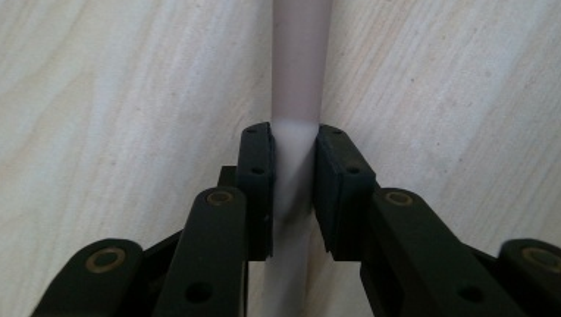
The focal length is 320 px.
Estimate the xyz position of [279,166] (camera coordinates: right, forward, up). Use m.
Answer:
(0.000, 0.093, -0.002)

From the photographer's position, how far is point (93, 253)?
0.060m

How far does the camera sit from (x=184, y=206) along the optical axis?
118mm

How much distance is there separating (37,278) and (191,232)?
10.3cm

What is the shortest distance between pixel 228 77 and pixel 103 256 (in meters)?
0.074

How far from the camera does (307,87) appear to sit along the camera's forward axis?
8.5 centimetres

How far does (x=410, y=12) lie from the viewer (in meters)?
0.110

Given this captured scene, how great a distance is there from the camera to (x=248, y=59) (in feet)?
0.373

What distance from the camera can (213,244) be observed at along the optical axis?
61mm

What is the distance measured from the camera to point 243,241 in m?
0.062

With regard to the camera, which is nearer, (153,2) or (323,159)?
(323,159)

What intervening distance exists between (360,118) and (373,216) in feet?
0.157

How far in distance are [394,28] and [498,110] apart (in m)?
0.046

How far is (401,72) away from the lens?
0.367ft

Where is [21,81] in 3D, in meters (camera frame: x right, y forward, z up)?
(-0.100, 0.118, 0.030)

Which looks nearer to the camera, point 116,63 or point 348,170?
point 348,170

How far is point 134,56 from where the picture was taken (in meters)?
0.115

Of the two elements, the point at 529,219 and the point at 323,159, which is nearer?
the point at 323,159

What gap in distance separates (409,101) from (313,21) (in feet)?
0.169

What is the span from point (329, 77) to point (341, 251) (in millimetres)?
60

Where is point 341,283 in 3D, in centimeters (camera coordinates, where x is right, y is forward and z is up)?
(2.2, 11.7, -4.6)
